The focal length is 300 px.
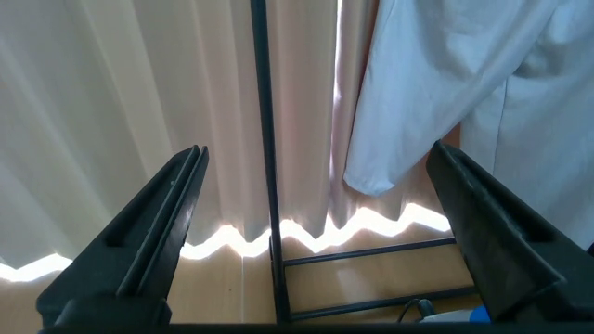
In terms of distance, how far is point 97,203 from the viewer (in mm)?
792

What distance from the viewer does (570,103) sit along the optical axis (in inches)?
19.43

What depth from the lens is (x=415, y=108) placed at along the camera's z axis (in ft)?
2.139

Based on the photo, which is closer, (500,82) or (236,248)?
(500,82)

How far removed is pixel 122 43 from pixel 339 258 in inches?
30.32

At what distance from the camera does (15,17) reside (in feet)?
1.732

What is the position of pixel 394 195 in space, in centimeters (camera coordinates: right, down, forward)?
(30.4, 9.1, 90.9)

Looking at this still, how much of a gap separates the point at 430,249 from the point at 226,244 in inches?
24.94

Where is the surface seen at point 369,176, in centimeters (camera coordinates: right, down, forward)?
(19.0, 2.9, 76.0)

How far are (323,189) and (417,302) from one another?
38.7cm

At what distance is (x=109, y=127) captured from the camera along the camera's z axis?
69.6cm

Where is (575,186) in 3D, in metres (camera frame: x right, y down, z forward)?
(0.505, 0.040, 0.534)

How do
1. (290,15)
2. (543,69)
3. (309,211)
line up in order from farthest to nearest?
1. (309,211)
2. (290,15)
3. (543,69)

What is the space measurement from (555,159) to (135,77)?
32.31 inches

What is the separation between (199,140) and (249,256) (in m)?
0.404

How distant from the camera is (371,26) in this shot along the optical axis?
619 mm

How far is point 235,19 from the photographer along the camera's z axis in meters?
0.581

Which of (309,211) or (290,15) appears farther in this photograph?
(309,211)

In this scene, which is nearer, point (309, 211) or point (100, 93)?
point (100, 93)

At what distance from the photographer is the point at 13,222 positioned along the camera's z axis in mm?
817

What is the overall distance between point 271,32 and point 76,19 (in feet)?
1.210

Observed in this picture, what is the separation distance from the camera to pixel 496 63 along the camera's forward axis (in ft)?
1.706

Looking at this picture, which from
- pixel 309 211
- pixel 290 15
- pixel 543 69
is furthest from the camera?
pixel 309 211
